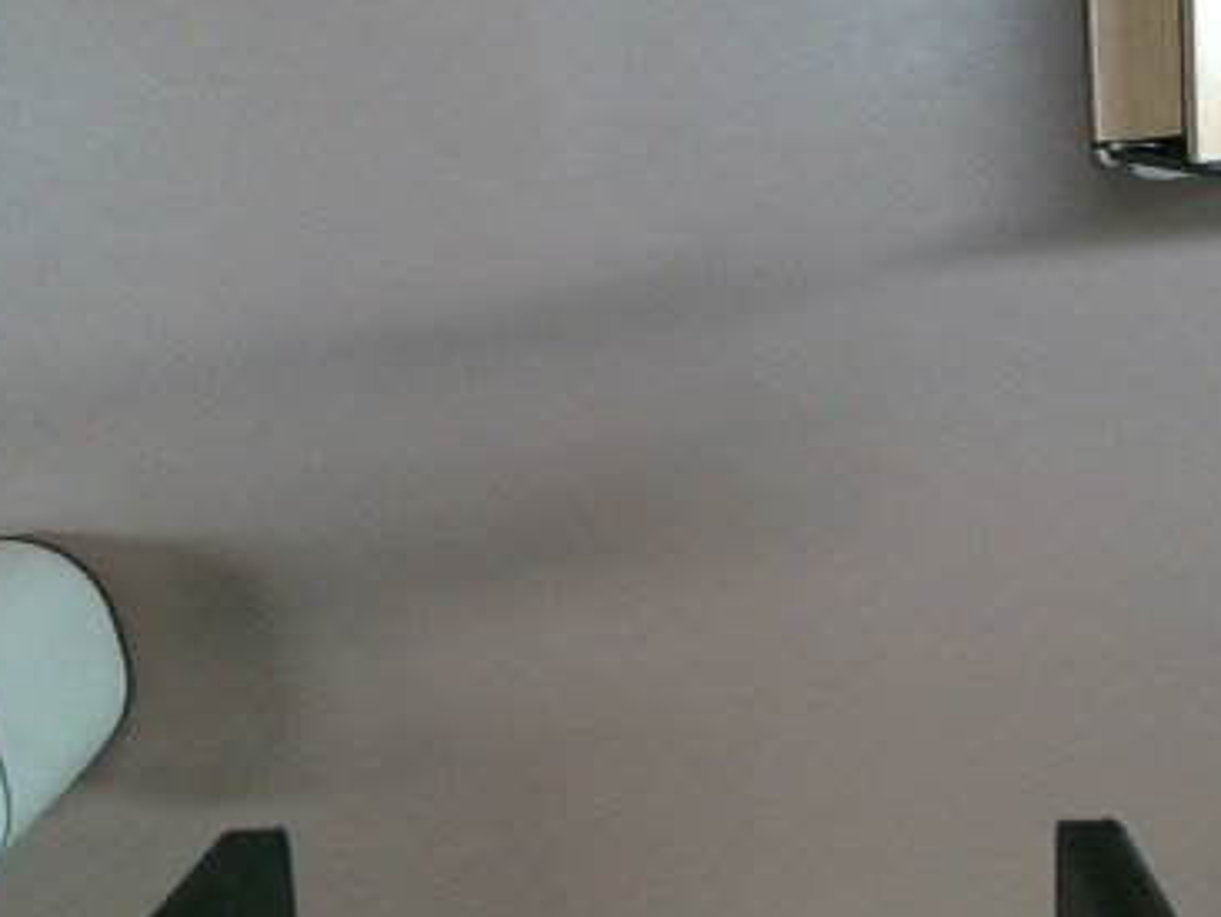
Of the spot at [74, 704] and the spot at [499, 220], the spot at [74, 704] is higher.
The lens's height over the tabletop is 609 millimeters.
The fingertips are 468 millimeters off the tabletop.
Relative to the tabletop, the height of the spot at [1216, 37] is 162 millimeters.
